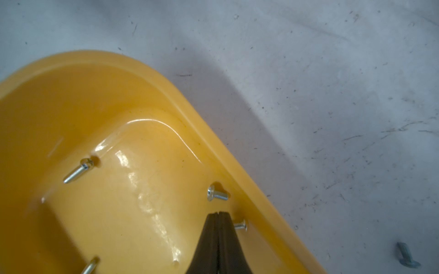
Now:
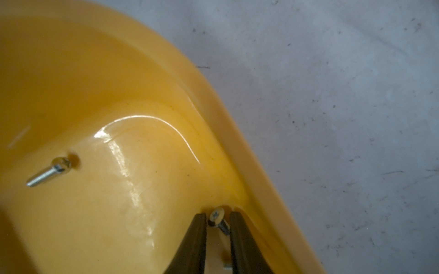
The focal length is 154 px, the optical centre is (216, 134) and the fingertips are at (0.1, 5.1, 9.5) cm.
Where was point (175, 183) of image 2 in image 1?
[175, 168]
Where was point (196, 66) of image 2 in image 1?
[177, 77]
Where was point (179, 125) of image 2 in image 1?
[170, 123]
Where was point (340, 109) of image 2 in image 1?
[300, 92]
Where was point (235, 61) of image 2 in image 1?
[210, 67]
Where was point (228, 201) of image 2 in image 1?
[217, 177]
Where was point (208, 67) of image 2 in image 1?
[190, 75]
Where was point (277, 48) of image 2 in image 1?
[243, 52]
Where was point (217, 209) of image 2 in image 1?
[210, 186]
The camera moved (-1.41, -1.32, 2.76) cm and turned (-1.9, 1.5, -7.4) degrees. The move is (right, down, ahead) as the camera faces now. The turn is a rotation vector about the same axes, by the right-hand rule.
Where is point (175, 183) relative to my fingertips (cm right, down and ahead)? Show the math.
In image 1: (175, 168)
Lens distortion: small
With the camera's turn undone = (175, 168) rotated by (1.9, -1.5, 7.4) degrees = (167, 157)
Parallax in y = 157 − 183 = -26 px
Pixels from centre = 157 − 134 = 23 px
Depth = (focal length × move down − pixels from centre × move ahead) / parallax = (154 × (-1.32) − 23 × 2.76) / (-26) = (-203.28 − 63.48) / (-26) = -266.76 / (-26) = 10.3 cm
Right of the camera ≈ -2.7 cm
Down from the camera ≈ 3.0 cm
Offset = (right, down, depth) − fingertips = (-2.7, 3.0, 10.3) − (0.1, 5.1, 9.5) = (-2.8, -2.1, 0.8) cm
Is that point where the fingertips would close? maybe
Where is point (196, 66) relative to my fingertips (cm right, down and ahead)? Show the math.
In image 1: (177, 77)
Lens distortion: small, but non-square pixels can throw off triangulation
Estimated depth ≈ 10.3 cm
Right of the camera ≈ -1.3 cm
Down from the camera ≈ -4.2 cm
Offset = (right, down, depth) − fingertips = (-1.3, -4.2, 10.3) − (0.1, 5.1, 9.5) = (-1.4, -9.3, 0.8) cm
Is that point where the fingertips would close? no
